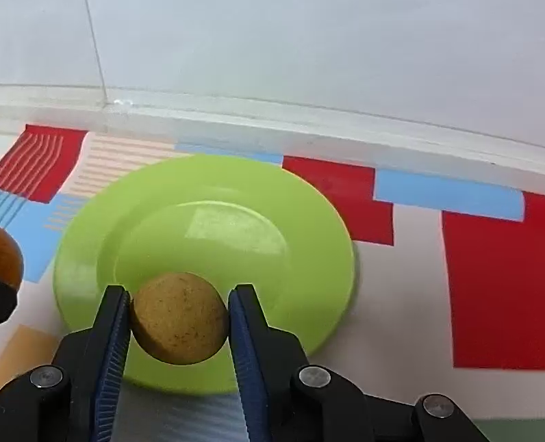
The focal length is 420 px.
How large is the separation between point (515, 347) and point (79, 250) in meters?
0.340

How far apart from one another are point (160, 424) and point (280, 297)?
0.380 feet

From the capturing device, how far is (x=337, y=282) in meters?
0.288

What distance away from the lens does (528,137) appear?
0.344 m

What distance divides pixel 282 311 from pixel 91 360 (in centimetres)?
20.5

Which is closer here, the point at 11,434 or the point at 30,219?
the point at 11,434

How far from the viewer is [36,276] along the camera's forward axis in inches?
11.45

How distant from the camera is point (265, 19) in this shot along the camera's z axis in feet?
1.032

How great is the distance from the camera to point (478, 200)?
362 mm

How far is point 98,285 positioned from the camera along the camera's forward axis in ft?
0.918

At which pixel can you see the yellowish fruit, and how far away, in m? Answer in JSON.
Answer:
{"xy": [180, 317], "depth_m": 0.110}

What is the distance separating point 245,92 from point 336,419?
33.4 centimetres

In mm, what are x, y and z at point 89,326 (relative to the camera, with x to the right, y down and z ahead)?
(-116, 71, 251)

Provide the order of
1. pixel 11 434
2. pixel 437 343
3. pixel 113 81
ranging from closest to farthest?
1. pixel 11 434
2. pixel 437 343
3. pixel 113 81

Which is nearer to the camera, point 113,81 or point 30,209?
point 30,209

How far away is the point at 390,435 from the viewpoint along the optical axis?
7.4 cm

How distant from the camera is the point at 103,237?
30.8cm

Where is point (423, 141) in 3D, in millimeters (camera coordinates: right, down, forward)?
(140, -68, 364)
